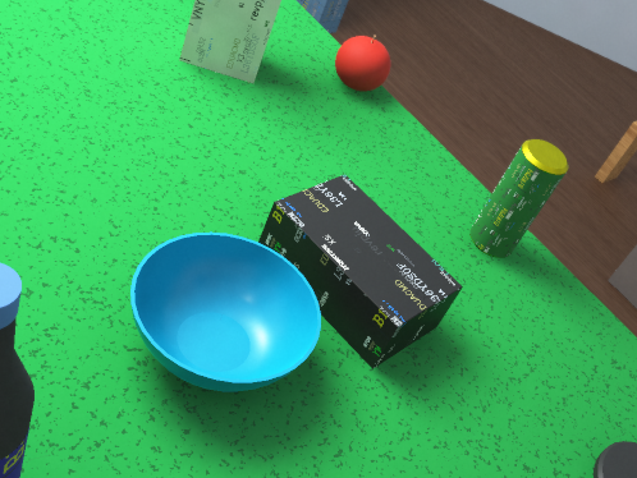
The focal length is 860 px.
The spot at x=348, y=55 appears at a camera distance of 1035mm.
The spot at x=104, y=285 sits 736mm from the camera.
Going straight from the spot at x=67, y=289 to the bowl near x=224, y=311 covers 130mm.
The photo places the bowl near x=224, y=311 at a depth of 751mm.
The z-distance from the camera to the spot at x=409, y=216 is 934mm.
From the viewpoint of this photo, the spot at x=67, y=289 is 722mm away.
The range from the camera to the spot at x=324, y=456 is 685mm.
